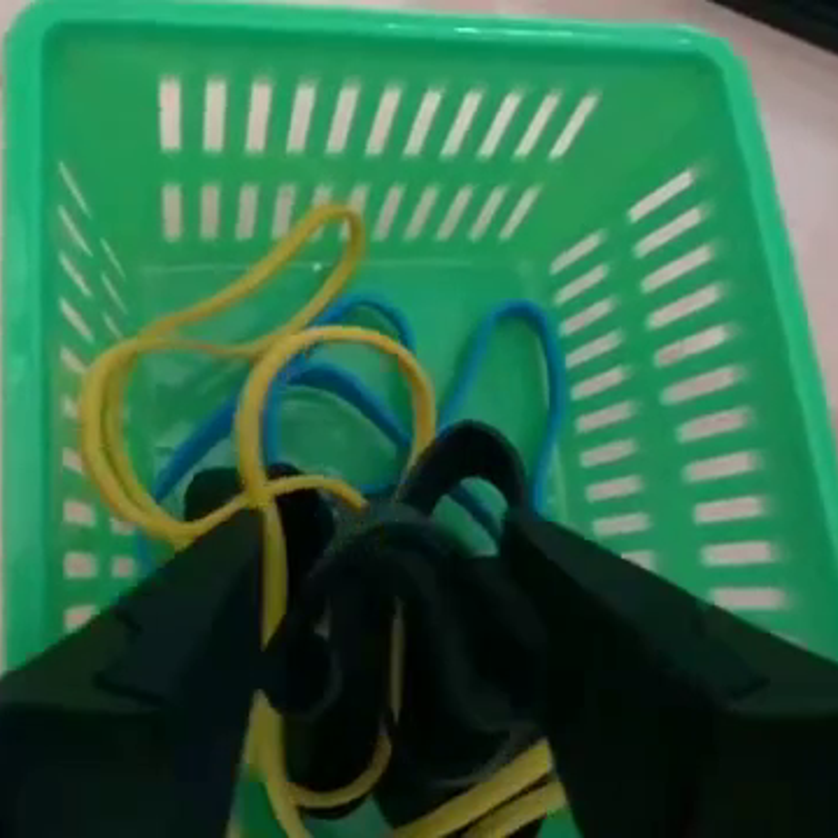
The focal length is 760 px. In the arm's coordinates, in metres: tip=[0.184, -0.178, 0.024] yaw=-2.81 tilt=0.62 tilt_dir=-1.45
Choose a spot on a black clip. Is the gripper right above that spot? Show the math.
Black clip: at (452, 476)
Spot straight below the gripper: (390, 545)
Gap right in the picture ≈ 0.015 m
Gap up in the picture ≈ 0.013 m
Picture right, in the arm's axes = (cos(yaw), sin(yaw)) = (cos(-2.81), sin(-2.81)) = (-0.946, -0.326)
Picture up, in the arm's axes = (-sin(yaw), cos(yaw)) = (0.326, -0.946)
Move = gap right × picture right + gap up × picture up = 0.015 × (-0.946, -0.326) + 0.013 × (0.326, -0.946) = (-0.010, -0.017) m
New position = tip + move = (0.184, -0.178) + (-0.010, -0.017) = (0.174, -0.195) m
Distance to move = √((-0.010)² + (-0.017)²) = 0.01972 m
Lined up (within 0.02 m)? 0.01972 < 0.02, so yes
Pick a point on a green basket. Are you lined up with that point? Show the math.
Green basket: at (396, 350)
Spot straight below the gripper: (390, 545)
Gap right in the picture ≈ 0.006 m
Gap up in the picture ≈ 0.037 m
Picture right, in the arm's axes = (cos(yaw), sin(yaw)) = (cos(-2.81), sin(-2.81)) = (-0.946, -0.326)
Picture up, in the arm's axes = (-sin(yaw), cos(yaw)) = (0.326, -0.946)
Move = gap right × picture right + gap up × picture up = 0.006 × (-0.946, -0.326) + 0.037 × (0.326, -0.946) = (0.006, -0.037) m
New position = tip + move = (0.184, -0.178) + (0.006, -0.037) = (0.190, -0.215) m
Distance to move = √(0.006² + (-0.037)²) = 0.037 m
Lined up (within 0.02 m)? 0.037 ≥ 0.02, so no
